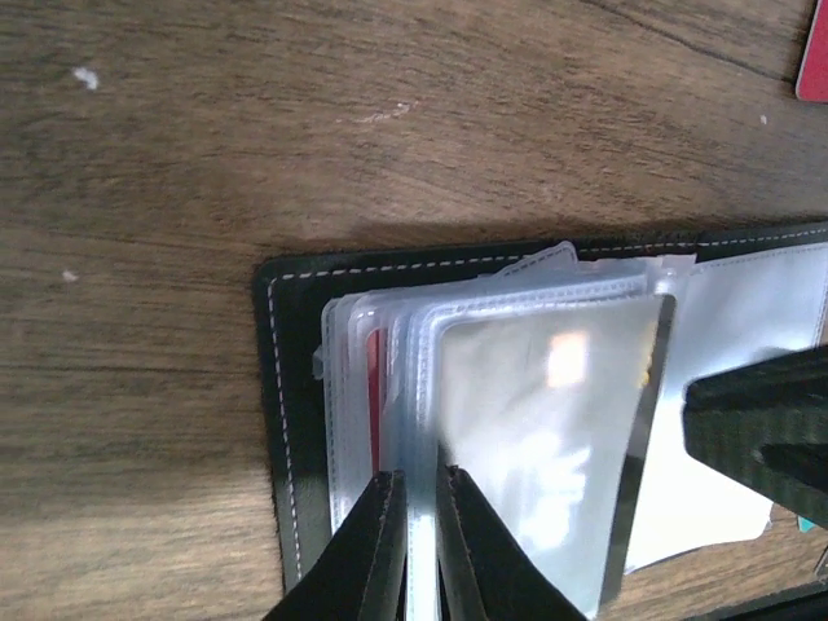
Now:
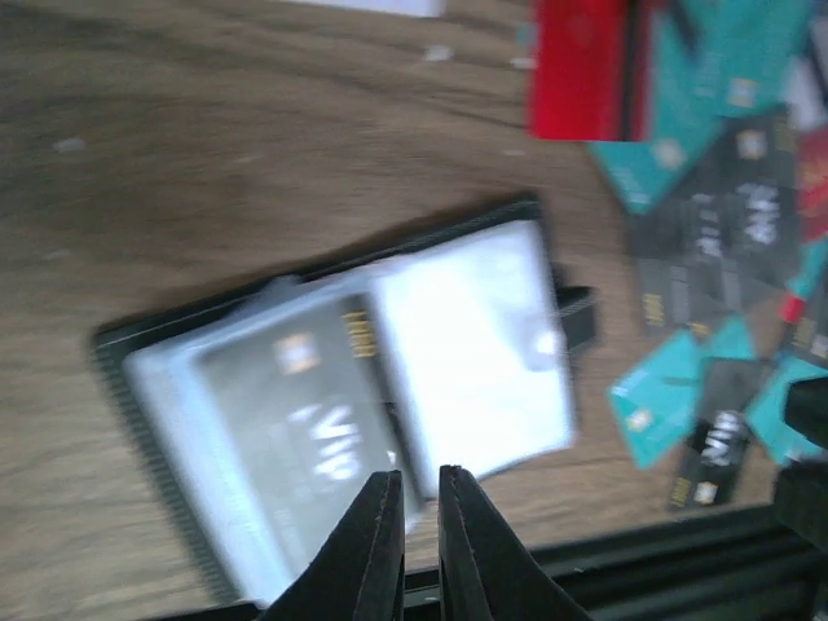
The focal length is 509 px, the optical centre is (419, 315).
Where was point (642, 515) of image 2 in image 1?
[790, 579]
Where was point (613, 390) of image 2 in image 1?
hidden
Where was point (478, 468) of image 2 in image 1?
[643, 557]
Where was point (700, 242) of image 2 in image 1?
out of view
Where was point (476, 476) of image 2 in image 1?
[639, 565]
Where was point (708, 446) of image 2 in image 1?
out of view
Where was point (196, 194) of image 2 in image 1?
[305, 176]
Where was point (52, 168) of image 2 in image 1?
[58, 125]
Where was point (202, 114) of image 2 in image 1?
[325, 32]
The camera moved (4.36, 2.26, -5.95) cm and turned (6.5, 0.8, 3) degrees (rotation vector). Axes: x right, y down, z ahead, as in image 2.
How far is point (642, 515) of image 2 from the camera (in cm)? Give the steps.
Same point in image 1: (790, 579)
Lens distortion: small
With the camera's turn undone = (790, 579) rotated by (-6.5, -0.8, -3) degrees = (819, 632)
Disparity in x = 819 - 642 = 177 px
Pixels from centre = 819 - 419 = 400 px
Depth = (focal length * move right - pixels from centre * move ahead) / disparity = (509 * 4.36 - 400 * (-5.95)) / 177 = (2219.24 - (-2380)) / 177 = 4599.24 / 177 = 26.0 cm
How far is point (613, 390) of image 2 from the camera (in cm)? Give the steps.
Same point in image 1: hidden, so can't triangulate
Depth: about 22.8 cm
